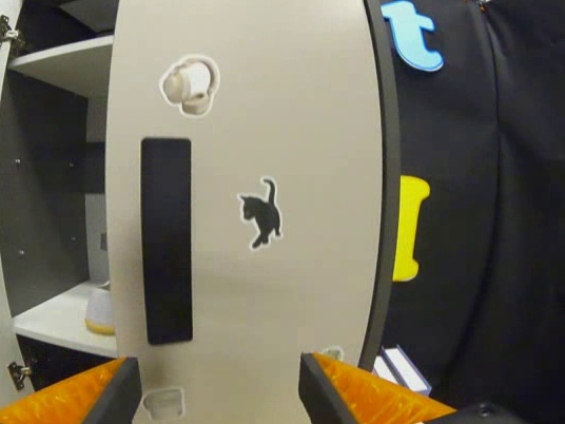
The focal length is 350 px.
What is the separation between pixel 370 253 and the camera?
329 mm

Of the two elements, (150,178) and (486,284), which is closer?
(150,178)

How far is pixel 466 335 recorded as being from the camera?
92.0 centimetres

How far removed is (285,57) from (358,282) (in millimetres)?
264

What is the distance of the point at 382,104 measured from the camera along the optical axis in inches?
12.56

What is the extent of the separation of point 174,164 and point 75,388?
23.2cm

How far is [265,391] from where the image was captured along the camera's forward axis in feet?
1.080

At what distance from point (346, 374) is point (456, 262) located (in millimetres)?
902

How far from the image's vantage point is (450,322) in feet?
2.974

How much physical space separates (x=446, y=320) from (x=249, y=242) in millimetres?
878

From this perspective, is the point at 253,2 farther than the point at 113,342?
No

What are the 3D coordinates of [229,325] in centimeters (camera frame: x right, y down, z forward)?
(-4.9, 12.7, 31.1)

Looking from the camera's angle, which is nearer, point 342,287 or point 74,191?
point 342,287

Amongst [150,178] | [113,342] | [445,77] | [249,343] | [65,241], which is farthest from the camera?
[445,77]

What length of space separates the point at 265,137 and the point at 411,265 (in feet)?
2.268

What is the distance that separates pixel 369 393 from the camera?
10.3cm

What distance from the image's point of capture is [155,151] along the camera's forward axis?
27.8cm

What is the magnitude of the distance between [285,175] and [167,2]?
243 mm

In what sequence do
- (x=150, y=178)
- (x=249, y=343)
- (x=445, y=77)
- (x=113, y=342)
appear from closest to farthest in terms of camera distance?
(x=150, y=178) < (x=249, y=343) < (x=113, y=342) < (x=445, y=77)

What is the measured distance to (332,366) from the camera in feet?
0.417

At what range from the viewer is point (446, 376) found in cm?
94.6

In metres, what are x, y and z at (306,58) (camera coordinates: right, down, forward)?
(0.031, -0.173, 0.304)

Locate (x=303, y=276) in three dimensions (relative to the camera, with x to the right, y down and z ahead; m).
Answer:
(0.021, 0.071, 0.320)
